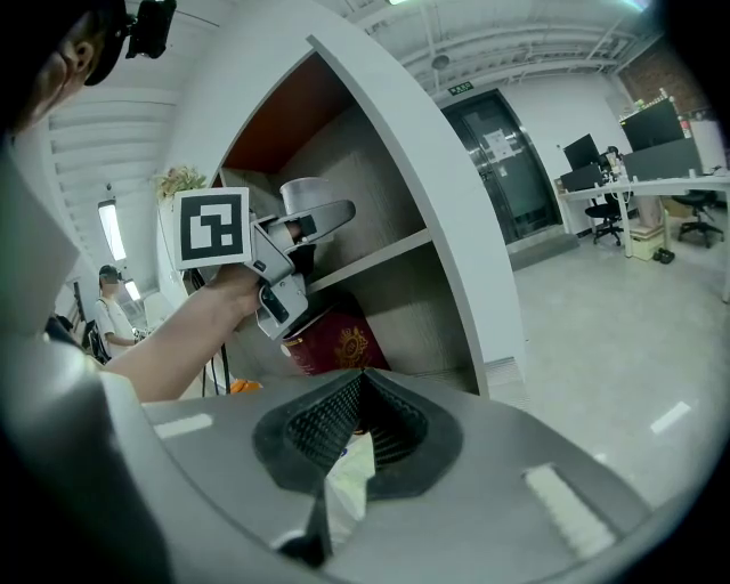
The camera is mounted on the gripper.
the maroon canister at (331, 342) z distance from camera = 273 mm
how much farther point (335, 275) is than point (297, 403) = 126 mm
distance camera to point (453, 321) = 289 mm
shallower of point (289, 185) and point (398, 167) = Point (398, 167)
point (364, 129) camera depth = 236 mm
